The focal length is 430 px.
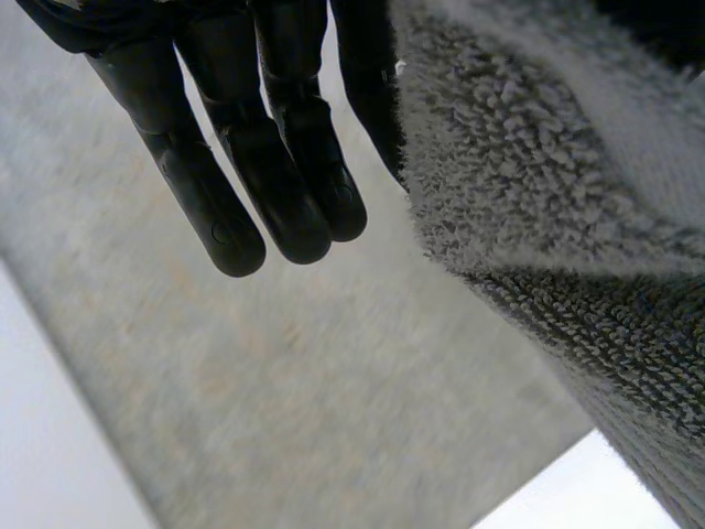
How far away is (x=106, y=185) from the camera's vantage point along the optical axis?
714mm

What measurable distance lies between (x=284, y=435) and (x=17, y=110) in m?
0.700

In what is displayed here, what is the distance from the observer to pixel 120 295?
0.690 m

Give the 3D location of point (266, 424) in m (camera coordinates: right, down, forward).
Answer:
(-0.138, 0.247, 0.679)

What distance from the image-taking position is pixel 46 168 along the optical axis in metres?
0.710

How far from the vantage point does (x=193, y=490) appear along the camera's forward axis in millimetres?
657

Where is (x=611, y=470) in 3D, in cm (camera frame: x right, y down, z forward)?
(35.9, 28.0, 59.5)

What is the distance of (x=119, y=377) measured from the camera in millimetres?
672

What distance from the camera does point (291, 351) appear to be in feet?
2.290

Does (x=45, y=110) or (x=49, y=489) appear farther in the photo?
(x=45, y=110)

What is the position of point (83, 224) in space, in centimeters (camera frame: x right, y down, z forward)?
(-44.2, -7.2, 70.2)

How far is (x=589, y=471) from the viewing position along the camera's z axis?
0.621 metres

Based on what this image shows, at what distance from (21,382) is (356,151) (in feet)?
2.033

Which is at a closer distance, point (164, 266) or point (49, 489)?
point (49, 489)

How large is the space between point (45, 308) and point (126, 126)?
0.325m

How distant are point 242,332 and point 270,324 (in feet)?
0.149

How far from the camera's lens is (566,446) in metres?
0.709

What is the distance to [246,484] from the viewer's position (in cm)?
66.4

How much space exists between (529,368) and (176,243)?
2.041 feet

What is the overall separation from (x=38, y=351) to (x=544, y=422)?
2.659ft
